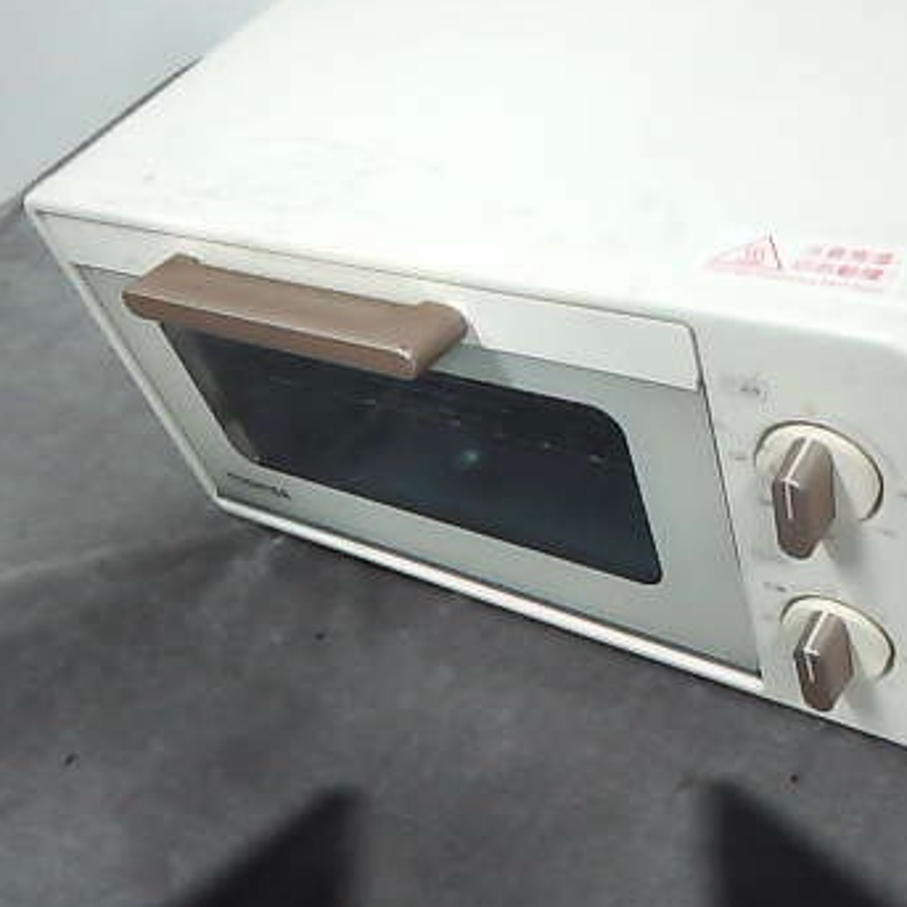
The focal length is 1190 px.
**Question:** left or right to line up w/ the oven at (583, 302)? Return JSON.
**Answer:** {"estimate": "right"}

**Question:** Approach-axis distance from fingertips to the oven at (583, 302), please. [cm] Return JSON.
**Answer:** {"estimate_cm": 23.3}

